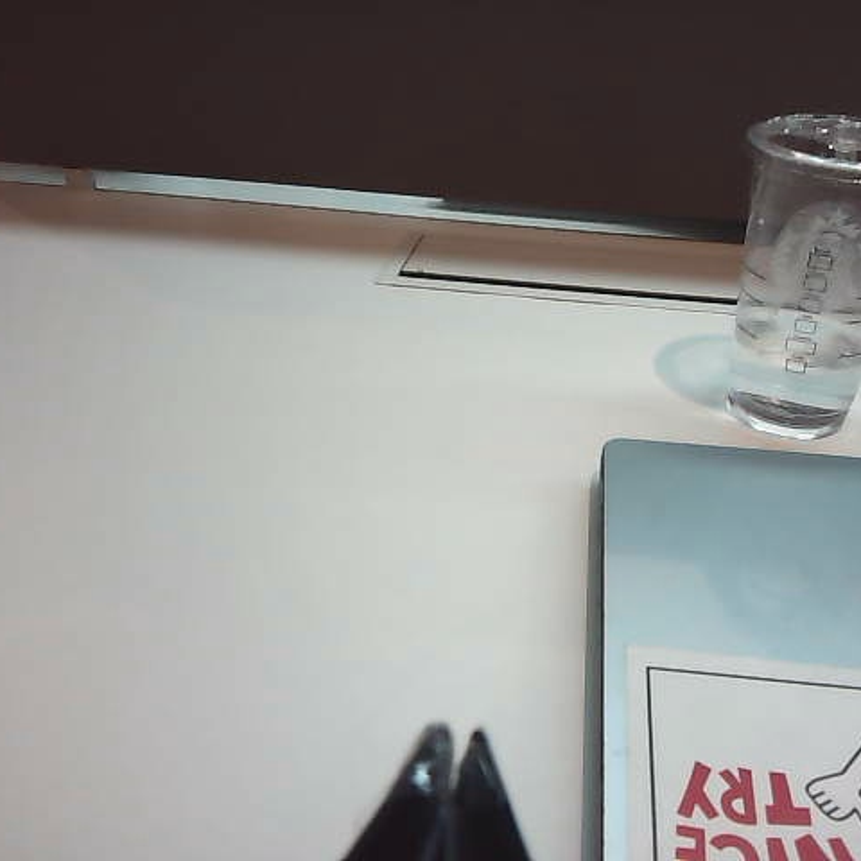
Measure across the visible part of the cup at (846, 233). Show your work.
Real size ≈ 15.8 cm
Endpoints: (830, 434), (856, 119)
Apparent size = √((856 − 830)² + (434 − 119)²) = 316 px
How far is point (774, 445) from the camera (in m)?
0.430
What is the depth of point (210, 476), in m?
0.380
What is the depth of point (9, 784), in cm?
24.2
